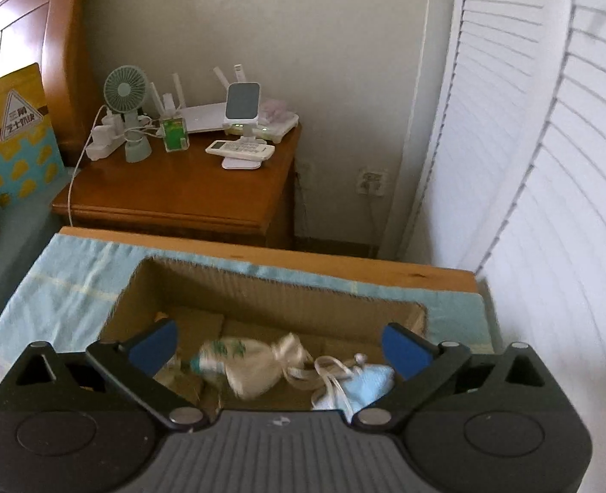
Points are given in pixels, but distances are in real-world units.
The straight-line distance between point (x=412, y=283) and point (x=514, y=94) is 29 cm.
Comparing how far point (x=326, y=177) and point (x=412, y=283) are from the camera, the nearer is point (x=412, y=283).
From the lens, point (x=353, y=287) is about 31 cm away.
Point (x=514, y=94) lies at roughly 32 cm from the camera.
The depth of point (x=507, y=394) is 6 cm.
